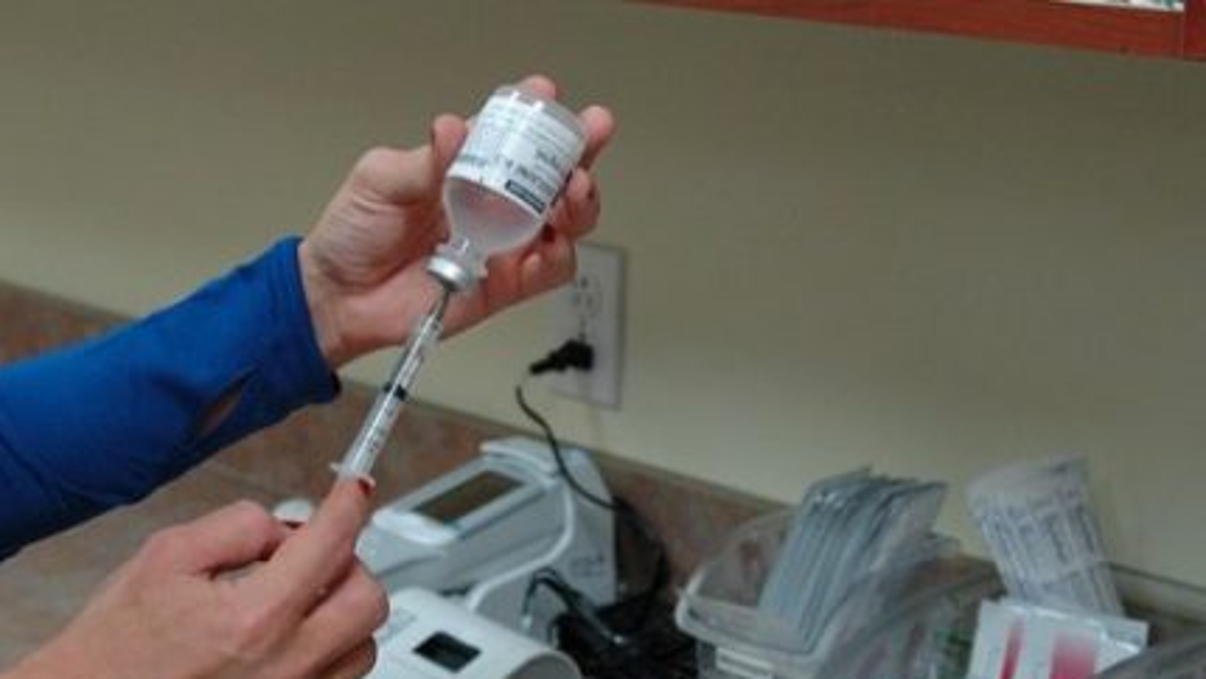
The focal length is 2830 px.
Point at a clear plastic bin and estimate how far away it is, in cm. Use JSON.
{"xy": [769, 638], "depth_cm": 142.5}
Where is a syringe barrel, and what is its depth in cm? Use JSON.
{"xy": [394, 394], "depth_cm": 122.6}
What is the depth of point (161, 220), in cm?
188.8
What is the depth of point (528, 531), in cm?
160.0
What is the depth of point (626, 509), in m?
1.64
